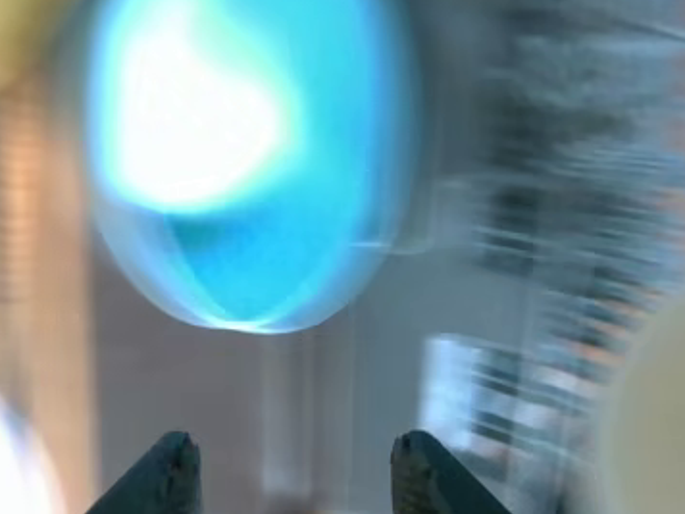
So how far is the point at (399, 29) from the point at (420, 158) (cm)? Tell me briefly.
Roughly 5.7 cm.
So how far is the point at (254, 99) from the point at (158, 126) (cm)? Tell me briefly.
Roughly 4.2 cm.
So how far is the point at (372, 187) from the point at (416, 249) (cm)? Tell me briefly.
Roughly 6.6 cm.
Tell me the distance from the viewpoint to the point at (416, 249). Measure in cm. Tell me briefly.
Around 28.7 cm.
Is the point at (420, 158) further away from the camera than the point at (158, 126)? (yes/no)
Yes.
